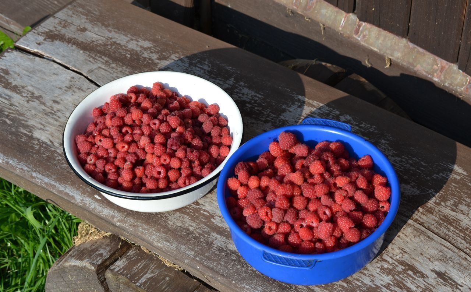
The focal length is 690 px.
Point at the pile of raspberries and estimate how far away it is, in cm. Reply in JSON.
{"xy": [308, 197], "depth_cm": 96.7}
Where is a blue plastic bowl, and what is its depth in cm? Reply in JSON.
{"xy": [309, 261], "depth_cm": 90.8}
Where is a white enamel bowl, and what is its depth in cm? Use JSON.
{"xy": [169, 82], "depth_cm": 118.3}
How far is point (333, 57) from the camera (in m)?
1.584
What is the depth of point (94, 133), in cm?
109.2
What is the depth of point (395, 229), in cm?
103.9
